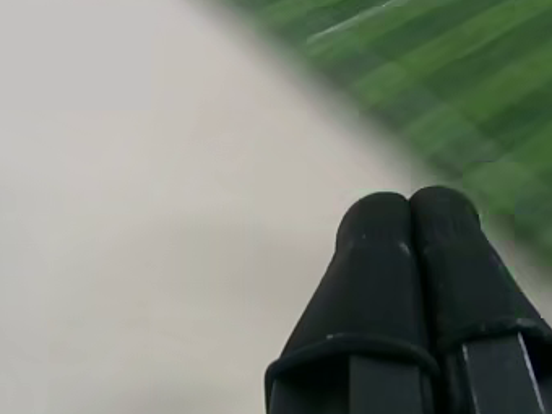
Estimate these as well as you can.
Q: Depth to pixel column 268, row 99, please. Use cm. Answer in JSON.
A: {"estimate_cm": 18.9}
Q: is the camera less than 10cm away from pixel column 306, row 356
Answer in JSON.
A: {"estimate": true}
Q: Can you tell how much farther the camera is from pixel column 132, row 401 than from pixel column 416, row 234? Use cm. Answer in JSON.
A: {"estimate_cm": 4.8}
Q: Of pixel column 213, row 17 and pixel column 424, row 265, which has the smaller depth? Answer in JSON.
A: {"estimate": "pixel column 424, row 265"}
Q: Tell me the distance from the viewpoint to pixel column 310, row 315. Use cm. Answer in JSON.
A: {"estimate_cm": 6.9}
